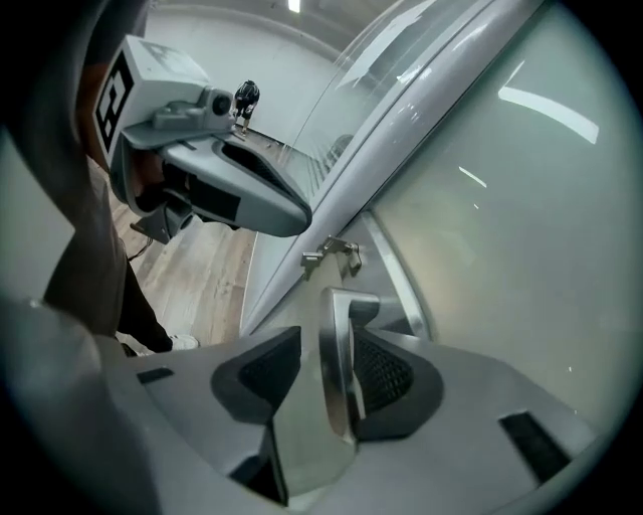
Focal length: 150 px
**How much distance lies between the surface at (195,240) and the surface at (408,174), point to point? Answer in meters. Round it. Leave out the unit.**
1.35

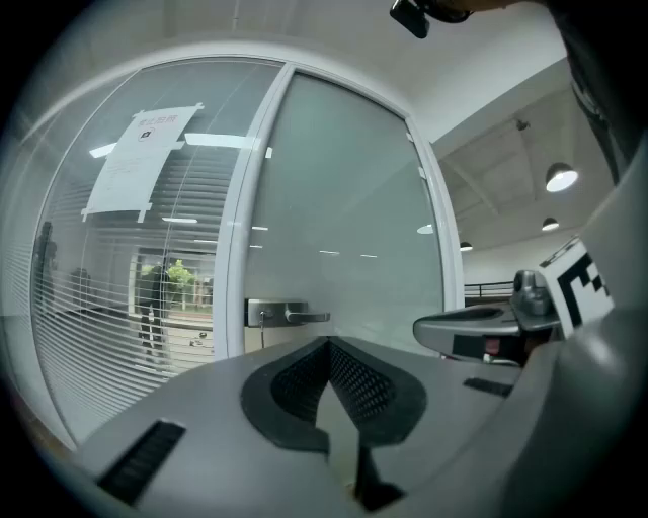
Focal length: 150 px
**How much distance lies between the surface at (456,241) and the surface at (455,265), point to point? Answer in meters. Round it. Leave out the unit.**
0.12

